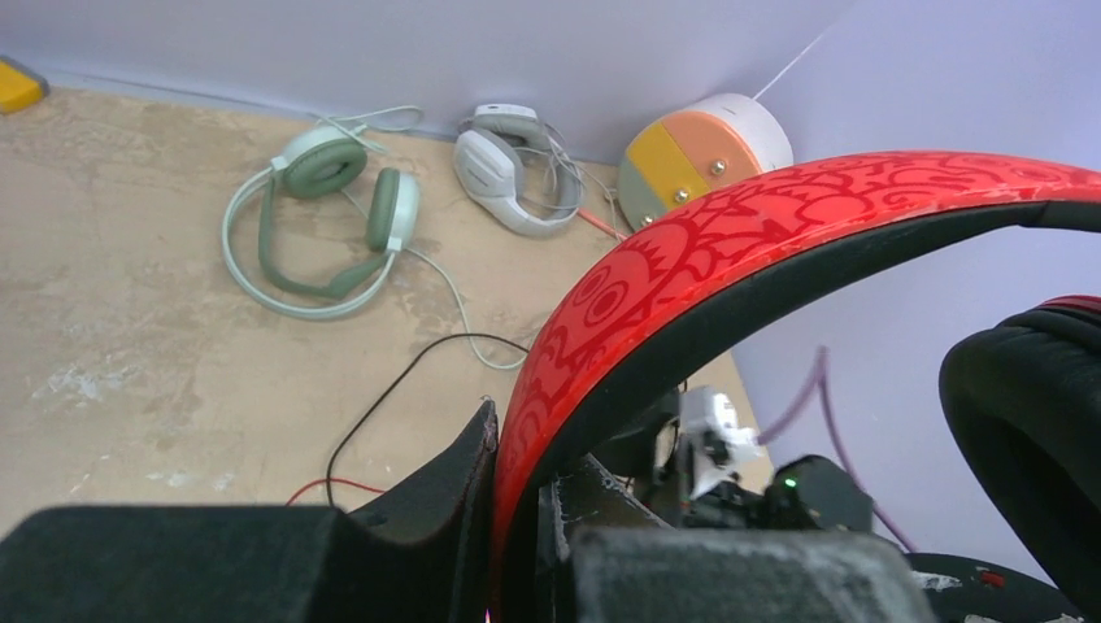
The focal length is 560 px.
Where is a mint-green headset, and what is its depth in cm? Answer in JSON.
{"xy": [310, 171], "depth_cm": 64.3}
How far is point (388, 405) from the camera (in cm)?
64.2
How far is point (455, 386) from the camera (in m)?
0.696
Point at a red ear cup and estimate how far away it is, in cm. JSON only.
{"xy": [1022, 369], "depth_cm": 11.4}
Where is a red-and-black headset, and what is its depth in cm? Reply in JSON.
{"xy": [786, 236], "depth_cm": 7.9}
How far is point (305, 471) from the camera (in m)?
0.569
